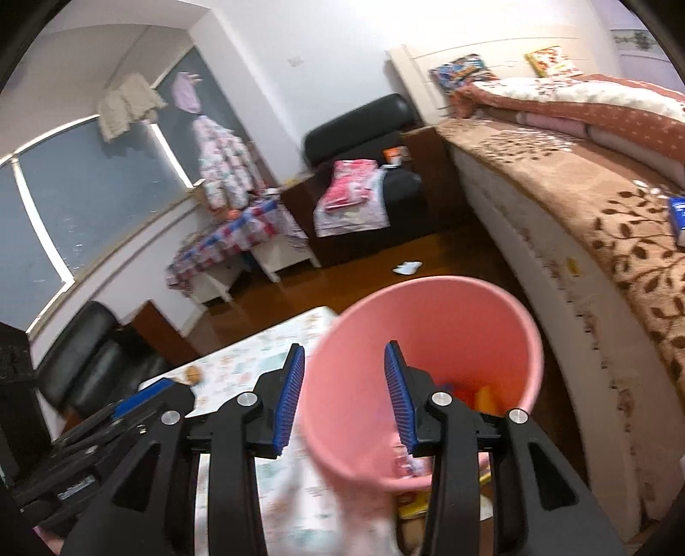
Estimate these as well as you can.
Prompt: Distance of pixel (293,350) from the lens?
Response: 4.4 inches.

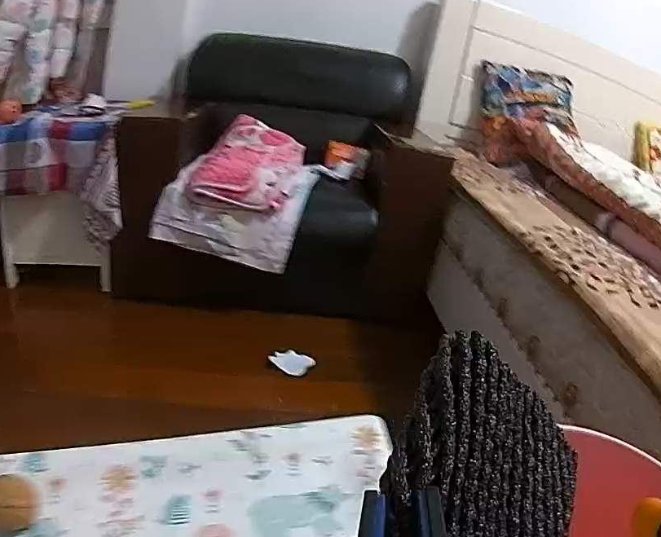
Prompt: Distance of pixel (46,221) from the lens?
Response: 52.4 inches.

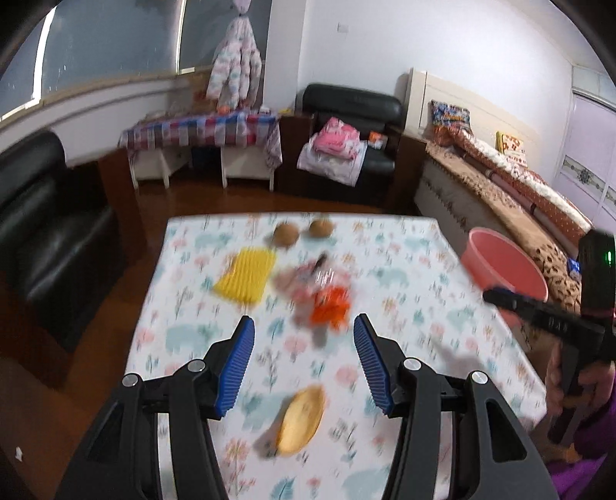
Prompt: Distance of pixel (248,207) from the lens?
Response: 54.7 inches.

